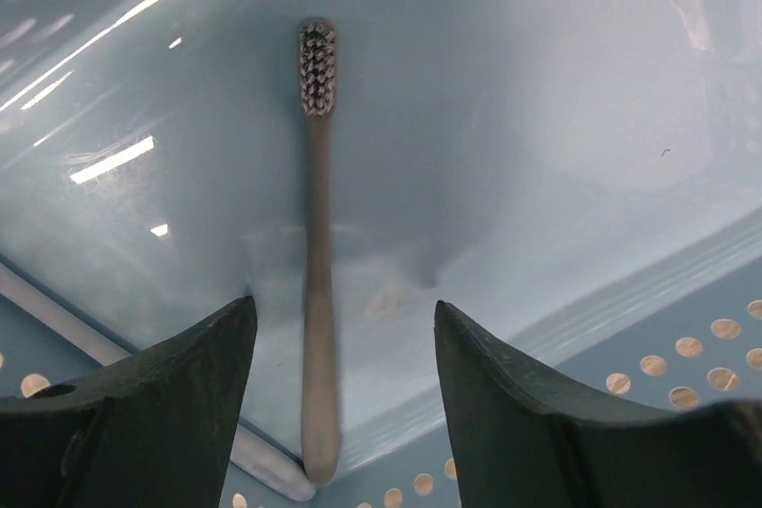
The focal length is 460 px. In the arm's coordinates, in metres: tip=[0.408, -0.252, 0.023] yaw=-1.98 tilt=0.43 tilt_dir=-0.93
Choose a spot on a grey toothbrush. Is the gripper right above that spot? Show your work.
Grey toothbrush: pixel (318, 265)
Where the gripper would land: (341, 301)
Error right in the picture ≈ -0.007 m
Error up in the picture ≈ 0.017 m
Picture right, in the arm's axes = (cos(yaw), sin(yaw)) = (cos(-1.98), sin(-1.98)) = (-0.398, -0.917)
Picture up, in the arm's axes = (-sin(yaw), cos(yaw)) = (0.917, -0.398)
Move = error right · picture right + error up · picture up = -0.007 · (-0.398, -0.917) + 0.017 · (0.917, -0.398) = (0.018, 0.000) m
Target = tip + move = (0.408, -0.252) + (0.018, 0.000) = (0.426, -0.252) m
Distance to move = √(0.018² + 0.000²) = 0.018 m
Lined up (within 0.02 m)? 0.018 < 0.02, so yes
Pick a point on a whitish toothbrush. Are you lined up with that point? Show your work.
Whitish toothbrush: pixel (21, 296)
Where the gripper would land: (341, 301)
Error right in the picture ≈ -0.091 m
Error up in the picture ≈ 0.016 m
Picture right, in the arm's axes = (cos(yaw), sin(yaw)) = (cos(-1.98), sin(-1.98)) = (-0.398, -0.917)
Picture up, in the arm's axes = (-sin(yaw), cos(yaw)) = (0.917, -0.398)
Move = error right · picture right + error up · picture up = -0.091 · (-0.398, -0.917) + 0.016 · (0.917, -0.398) = (0.051, 0.077) m
Target = tip + move = (0.408, -0.252) + (0.051, 0.077) = (0.459, -0.175) m
Distance to move = √(0.051² + 0.077²) = 0.092 m
Lined up (within 0.02 m)? 0.092 ≥ 0.02, so no
